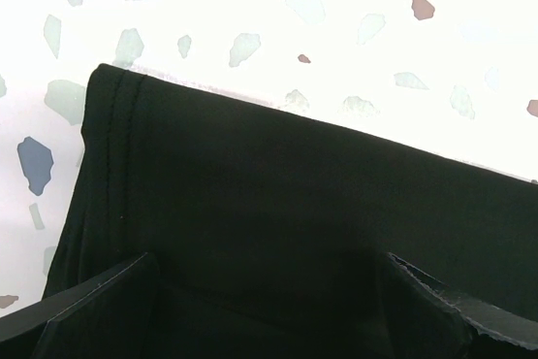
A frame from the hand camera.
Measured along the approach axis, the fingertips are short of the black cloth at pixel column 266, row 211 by 2 cm.
